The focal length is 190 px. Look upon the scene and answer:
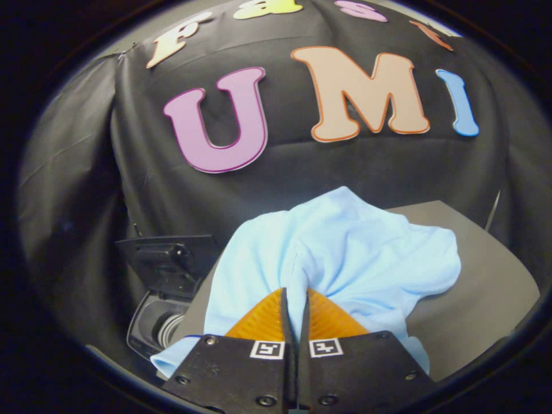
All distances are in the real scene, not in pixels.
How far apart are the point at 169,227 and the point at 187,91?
515mm

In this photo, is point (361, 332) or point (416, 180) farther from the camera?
point (416, 180)

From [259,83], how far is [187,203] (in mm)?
446

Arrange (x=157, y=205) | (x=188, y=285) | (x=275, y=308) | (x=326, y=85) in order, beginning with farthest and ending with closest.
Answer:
1. (x=157, y=205)
2. (x=188, y=285)
3. (x=326, y=85)
4. (x=275, y=308)

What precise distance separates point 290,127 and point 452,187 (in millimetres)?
520

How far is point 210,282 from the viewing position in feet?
0.669

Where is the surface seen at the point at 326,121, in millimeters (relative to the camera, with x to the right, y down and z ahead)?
(107, -220, 369)

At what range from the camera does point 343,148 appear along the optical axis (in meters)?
0.398

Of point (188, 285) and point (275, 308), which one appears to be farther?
point (188, 285)

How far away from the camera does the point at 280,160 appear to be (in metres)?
0.444

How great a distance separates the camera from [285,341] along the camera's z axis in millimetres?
70

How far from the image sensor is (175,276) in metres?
0.376

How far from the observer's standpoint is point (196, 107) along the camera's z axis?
405 mm

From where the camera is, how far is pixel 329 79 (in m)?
0.312

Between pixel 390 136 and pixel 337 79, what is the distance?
0.652ft

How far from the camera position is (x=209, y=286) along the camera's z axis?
197 millimetres

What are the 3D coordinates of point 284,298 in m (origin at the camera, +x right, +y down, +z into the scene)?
(0.004, 0.076, 0.123)
